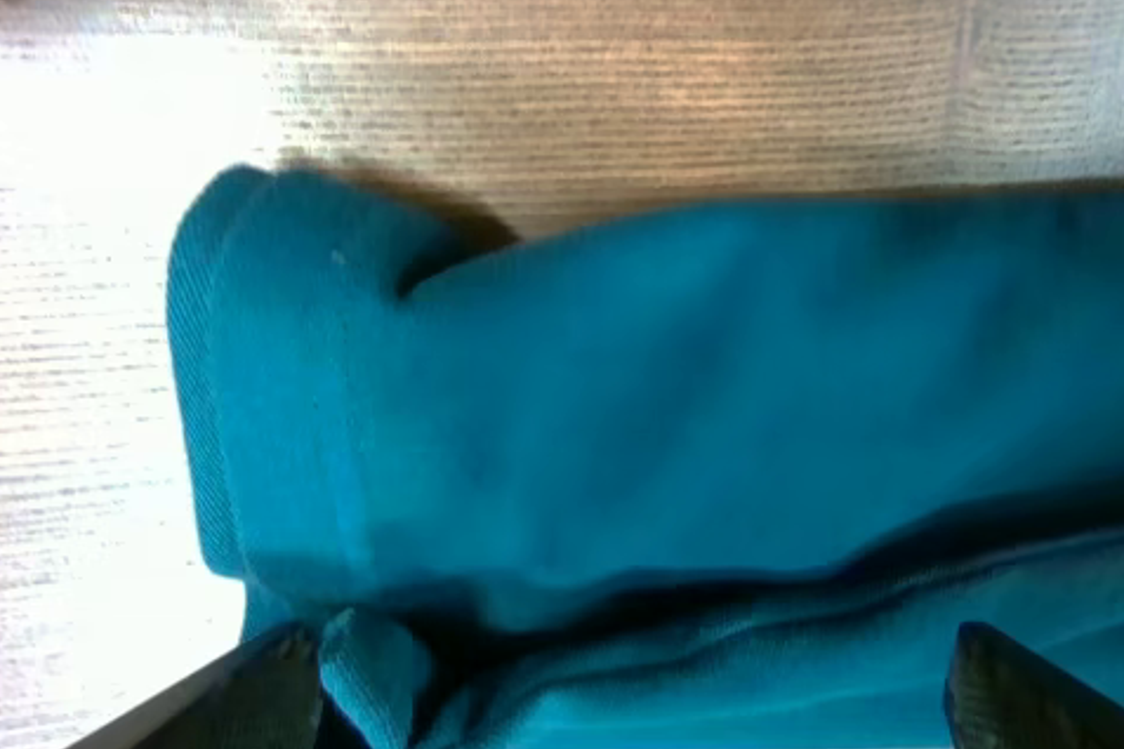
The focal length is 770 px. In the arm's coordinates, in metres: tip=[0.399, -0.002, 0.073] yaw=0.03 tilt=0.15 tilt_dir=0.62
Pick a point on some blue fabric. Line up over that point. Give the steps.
Blue fabric: at (635, 467)
Spot straight below the gripper: (599, 453)
Offset right in the image ≈ 0.008 m
Offset up in the image ≈ -0.003 m
Image right, in the arm's axes = (cos(yaw), sin(yaw)) = (cos(0.03), sin(0.03)) = (1.000, 0.030)
Image up, in the arm's axes = (-sin(yaw), cos(yaw)) = (-0.030, 1.000)
Move = offset right * image right + offset up * image up = 0.008 * (1.000, 0.030) + (-0.003) * (-0.030, 1.000) = (0.008, -0.003) m
Goal = tip + move = (0.399, -0.002) + (0.008, -0.003) = (0.407, -0.005) m
Distance to move = sqrt(0.008^2 + (-0.003)^2) = 0.009 m
Lined up to begin with (within 0.02 m)? 0.009 < 0.02, so yes
